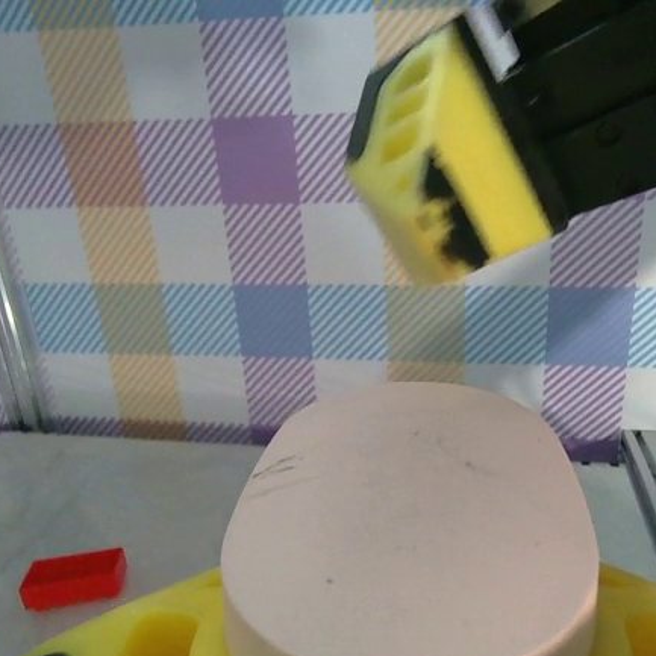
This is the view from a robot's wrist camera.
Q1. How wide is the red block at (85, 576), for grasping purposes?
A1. Approximately 3.6 centimetres

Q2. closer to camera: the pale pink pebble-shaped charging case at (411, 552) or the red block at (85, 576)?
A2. The pale pink pebble-shaped charging case

